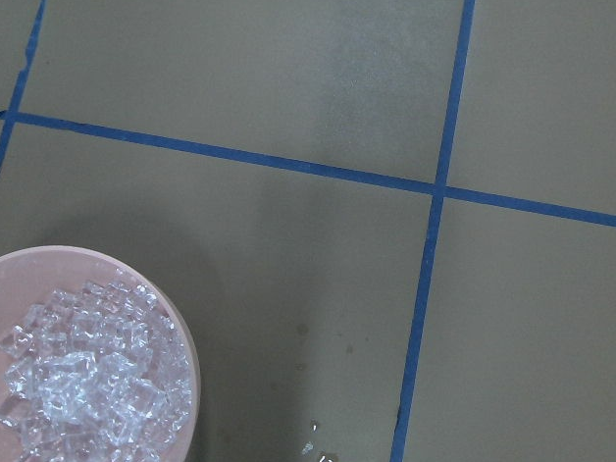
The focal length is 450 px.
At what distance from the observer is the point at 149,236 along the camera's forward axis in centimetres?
40.7

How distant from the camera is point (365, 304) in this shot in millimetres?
392

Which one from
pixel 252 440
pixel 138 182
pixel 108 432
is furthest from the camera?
pixel 138 182

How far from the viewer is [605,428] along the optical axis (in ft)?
1.22

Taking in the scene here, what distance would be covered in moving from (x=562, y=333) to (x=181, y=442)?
318 mm

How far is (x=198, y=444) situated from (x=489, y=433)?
0.794 ft

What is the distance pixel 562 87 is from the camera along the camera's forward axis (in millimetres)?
412

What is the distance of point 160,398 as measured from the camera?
0.35 meters

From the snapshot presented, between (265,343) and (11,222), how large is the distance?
257 mm

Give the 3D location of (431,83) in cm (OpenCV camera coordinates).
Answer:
(11.3, -13.6, 41.7)

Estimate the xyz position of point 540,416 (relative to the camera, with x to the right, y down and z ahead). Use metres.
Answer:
(0.193, 0.154, 0.374)

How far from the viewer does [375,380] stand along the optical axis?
383mm

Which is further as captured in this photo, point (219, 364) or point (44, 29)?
point (44, 29)

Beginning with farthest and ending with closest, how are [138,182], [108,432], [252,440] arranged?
[138,182] > [252,440] > [108,432]

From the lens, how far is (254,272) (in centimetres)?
39.9

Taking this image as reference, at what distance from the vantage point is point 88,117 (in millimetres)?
425

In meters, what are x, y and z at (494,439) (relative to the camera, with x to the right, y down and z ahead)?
(0.154, 0.172, 0.373)

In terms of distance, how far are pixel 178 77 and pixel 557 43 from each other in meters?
0.36

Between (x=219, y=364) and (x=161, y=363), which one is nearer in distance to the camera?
(x=161, y=363)

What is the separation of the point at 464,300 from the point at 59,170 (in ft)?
1.25

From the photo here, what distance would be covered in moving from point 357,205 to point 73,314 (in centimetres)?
25.3

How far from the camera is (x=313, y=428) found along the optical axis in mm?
379

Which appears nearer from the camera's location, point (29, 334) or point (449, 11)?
point (29, 334)
